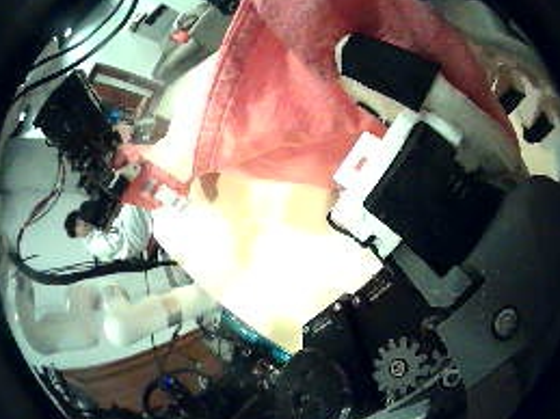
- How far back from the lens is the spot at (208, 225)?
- 39.1 cm or so.
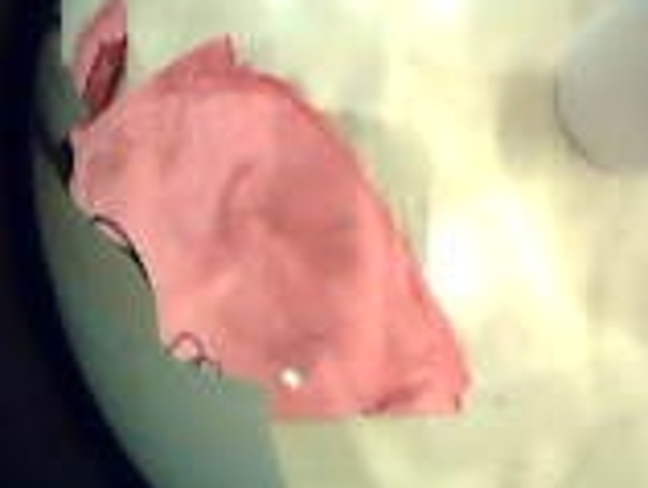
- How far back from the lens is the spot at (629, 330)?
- 21.0 cm or so.
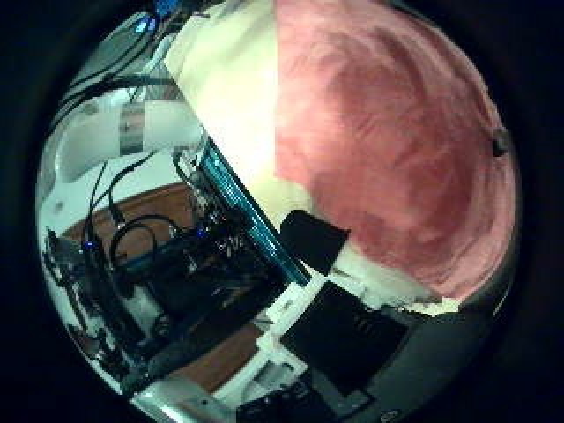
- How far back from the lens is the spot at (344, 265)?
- 10.7 cm or so.
